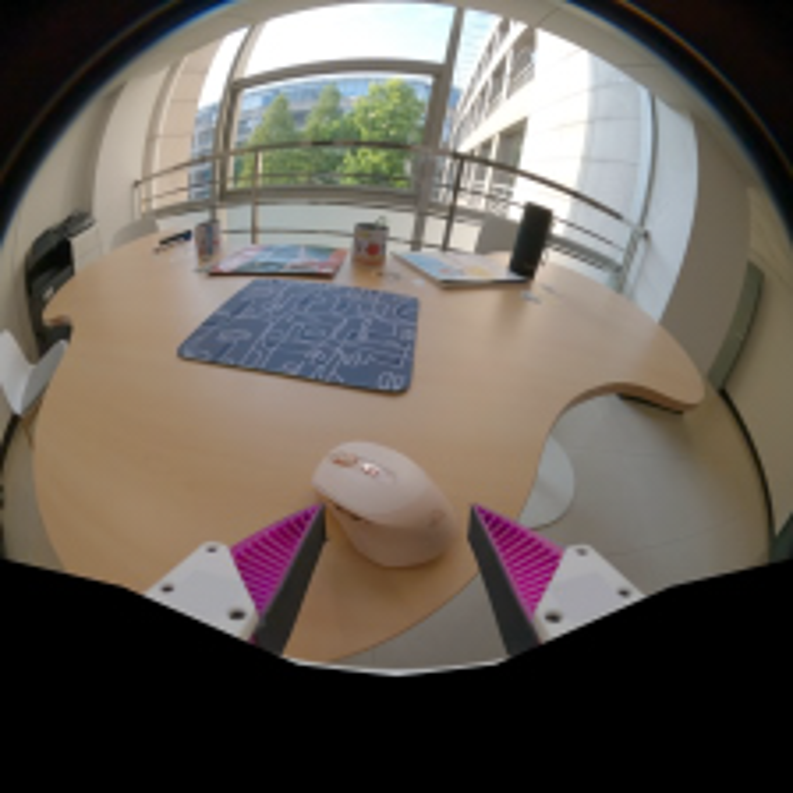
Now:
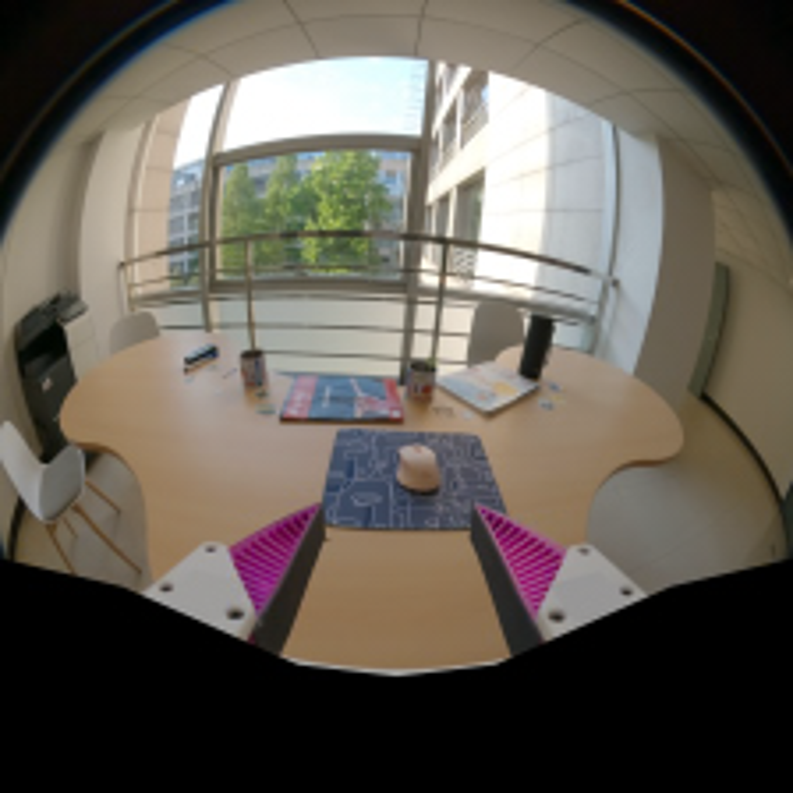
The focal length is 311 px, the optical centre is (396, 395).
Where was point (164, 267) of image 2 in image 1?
[176, 180]
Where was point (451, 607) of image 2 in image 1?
[247, 480]
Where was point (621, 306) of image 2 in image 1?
[649, 258]
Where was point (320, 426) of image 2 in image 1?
[241, 278]
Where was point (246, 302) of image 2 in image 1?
[251, 207]
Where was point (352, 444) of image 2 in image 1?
[259, 290]
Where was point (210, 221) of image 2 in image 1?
[225, 136]
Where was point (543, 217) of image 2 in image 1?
[579, 165]
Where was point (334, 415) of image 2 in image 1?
[261, 270]
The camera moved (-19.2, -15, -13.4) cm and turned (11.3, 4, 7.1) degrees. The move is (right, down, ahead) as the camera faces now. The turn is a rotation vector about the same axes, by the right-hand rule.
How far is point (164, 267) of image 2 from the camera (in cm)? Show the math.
Same point in image 1: (176, 180)
Lens distortion: too large to triangulate
Depth by eye: about 184.3 cm
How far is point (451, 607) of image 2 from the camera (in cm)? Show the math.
Same point in image 1: (247, 480)
Lens distortion: too large to triangulate
Depth by eye: about 32.7 cm
